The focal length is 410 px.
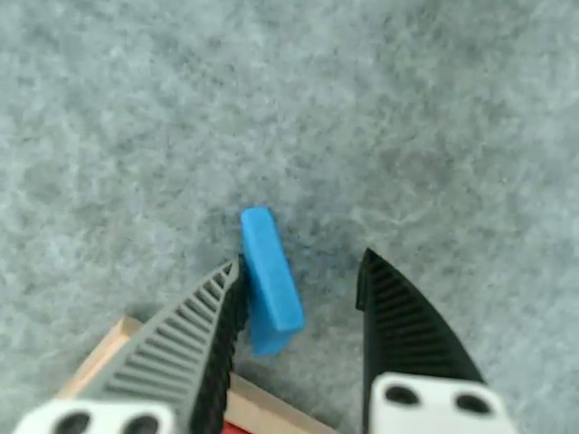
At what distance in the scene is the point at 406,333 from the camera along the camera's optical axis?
9.1 centimetres

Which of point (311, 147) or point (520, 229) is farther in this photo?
point (520, 229)

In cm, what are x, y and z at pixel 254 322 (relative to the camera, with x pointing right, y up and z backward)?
(-0.9, -3.0, -11.8)

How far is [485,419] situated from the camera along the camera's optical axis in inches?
2.70

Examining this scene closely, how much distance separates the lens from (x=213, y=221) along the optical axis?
115 millimetres

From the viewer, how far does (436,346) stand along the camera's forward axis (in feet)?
0.283

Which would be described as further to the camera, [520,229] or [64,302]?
[520,229]

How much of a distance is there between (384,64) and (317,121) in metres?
0.024

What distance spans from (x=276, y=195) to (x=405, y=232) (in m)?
0.044

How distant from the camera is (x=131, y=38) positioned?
98mm

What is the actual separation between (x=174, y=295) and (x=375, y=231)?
0.209 ft

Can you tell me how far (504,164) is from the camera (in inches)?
5.09

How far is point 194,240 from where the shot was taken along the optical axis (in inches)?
4.56

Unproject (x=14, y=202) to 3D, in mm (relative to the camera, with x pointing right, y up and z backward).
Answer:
(-69, 4, -103)

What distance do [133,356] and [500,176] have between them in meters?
0.118

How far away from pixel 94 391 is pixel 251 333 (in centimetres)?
5.3

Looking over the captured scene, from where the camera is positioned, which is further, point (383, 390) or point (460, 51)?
point (460, 51)

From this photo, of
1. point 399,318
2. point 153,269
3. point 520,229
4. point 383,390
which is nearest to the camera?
point 383,390

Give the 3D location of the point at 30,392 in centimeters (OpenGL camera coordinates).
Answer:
(-7.5, -5.1, -11.9)

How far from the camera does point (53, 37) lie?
94 millimetres

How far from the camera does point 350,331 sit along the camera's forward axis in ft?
0.446

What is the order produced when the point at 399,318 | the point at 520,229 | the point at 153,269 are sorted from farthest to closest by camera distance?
the point at 520,229, the point at 153,269, the point at 399,318

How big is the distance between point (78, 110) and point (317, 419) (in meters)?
0.124
